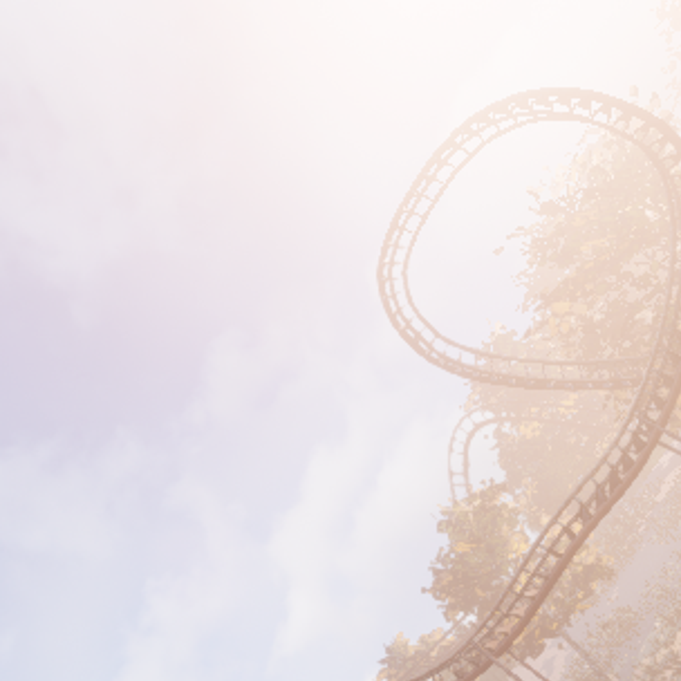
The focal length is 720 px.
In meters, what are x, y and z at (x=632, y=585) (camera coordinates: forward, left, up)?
(63.48, -24.95, -21.79)

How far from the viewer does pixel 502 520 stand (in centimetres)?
4670

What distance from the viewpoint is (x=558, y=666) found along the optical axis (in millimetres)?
65094

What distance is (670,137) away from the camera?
98.8 ft

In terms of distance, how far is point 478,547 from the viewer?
1855 inches

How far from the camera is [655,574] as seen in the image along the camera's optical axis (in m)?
59.5

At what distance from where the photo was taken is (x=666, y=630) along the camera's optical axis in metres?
48.7

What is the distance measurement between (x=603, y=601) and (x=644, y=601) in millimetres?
15134

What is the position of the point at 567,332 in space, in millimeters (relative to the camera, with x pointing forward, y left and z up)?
(42605, -12446, 25)

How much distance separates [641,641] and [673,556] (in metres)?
9.90

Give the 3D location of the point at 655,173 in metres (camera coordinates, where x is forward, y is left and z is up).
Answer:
(40.09, -15.59, 8.01)

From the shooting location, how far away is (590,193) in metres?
38.8

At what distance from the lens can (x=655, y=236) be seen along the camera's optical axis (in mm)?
38685

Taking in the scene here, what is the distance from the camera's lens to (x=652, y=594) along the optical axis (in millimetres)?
55385
